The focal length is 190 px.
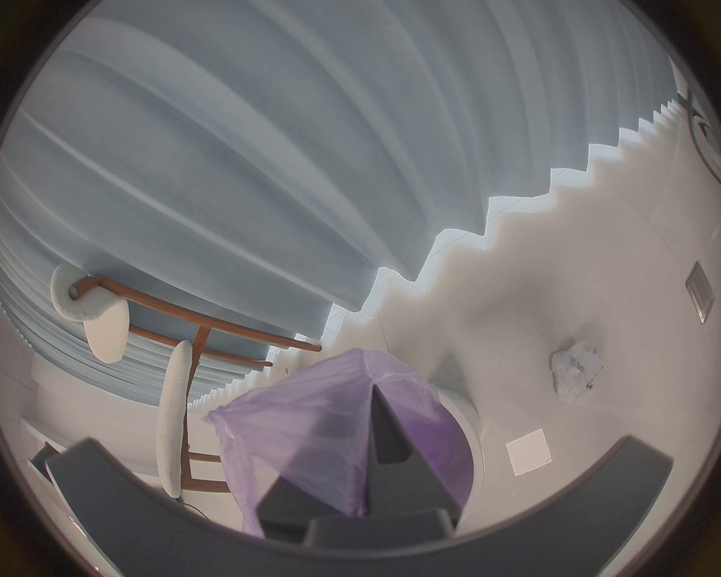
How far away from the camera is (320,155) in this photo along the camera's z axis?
251mm

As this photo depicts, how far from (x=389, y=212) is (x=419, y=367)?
0.364m

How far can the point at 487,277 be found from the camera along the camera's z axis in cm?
42.7

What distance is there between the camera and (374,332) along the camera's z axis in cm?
57.5

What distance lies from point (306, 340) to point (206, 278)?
40.2 cm

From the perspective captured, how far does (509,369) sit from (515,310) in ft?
0.418

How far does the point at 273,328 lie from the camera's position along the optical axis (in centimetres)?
57.1

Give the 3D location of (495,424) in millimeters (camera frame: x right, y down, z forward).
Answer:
(270, 271, 291)

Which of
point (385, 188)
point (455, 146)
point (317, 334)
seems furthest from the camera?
point (317, 334)

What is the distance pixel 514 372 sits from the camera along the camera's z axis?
1.021 feet

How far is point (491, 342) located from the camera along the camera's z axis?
36.6 cm

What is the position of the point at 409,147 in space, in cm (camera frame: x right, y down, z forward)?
(9.5, -27.1, 31.9)

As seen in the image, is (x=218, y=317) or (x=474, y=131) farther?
(x=218, y=317)

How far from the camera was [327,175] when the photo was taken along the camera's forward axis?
0.866 ft

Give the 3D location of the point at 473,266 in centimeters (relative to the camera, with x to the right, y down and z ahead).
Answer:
(29.5, -5.8, 46.3)

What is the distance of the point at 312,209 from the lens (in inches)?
15.81

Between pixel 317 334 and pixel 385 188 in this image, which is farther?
pixel 317 334

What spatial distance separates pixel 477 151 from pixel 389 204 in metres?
0.232

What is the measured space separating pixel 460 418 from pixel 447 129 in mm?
410

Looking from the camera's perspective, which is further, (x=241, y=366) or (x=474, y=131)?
(x=241, y=366)

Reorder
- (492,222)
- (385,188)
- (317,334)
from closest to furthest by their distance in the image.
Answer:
1. (385,188)
2. (492,222)
3. (317,334)

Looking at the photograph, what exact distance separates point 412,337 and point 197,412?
237.7cm

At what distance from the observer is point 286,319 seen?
22.07 inches
